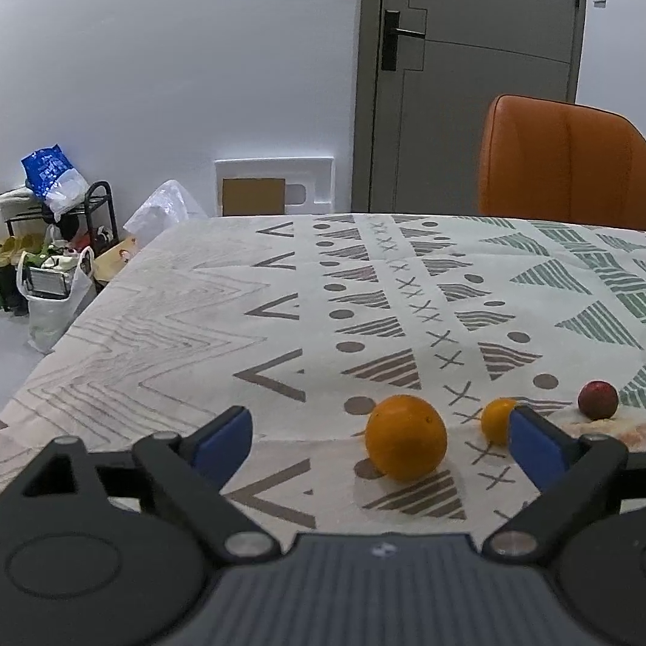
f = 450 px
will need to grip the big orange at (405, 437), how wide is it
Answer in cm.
3.9 centimeters.
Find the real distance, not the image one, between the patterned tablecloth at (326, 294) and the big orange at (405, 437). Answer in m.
0.185 meters.
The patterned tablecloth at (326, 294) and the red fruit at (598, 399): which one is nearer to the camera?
The red fruit.
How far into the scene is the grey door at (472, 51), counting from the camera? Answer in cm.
147.0 centimeters.
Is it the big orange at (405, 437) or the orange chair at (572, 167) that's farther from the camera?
The orange chair.
